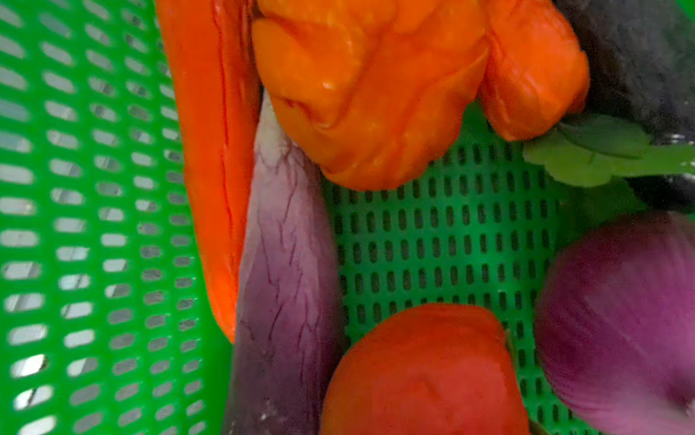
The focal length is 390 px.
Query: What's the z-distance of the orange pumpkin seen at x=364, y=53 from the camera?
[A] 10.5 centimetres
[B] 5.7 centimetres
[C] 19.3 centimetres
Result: A
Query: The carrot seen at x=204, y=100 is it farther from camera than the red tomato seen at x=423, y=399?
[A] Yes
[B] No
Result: A
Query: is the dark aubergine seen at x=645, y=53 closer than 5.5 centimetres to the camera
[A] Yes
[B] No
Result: B
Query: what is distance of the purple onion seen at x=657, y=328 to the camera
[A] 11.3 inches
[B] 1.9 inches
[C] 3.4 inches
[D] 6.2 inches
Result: C
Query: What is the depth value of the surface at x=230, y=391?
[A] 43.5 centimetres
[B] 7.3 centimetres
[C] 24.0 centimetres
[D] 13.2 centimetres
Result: D
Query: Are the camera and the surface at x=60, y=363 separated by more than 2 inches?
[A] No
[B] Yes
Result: B
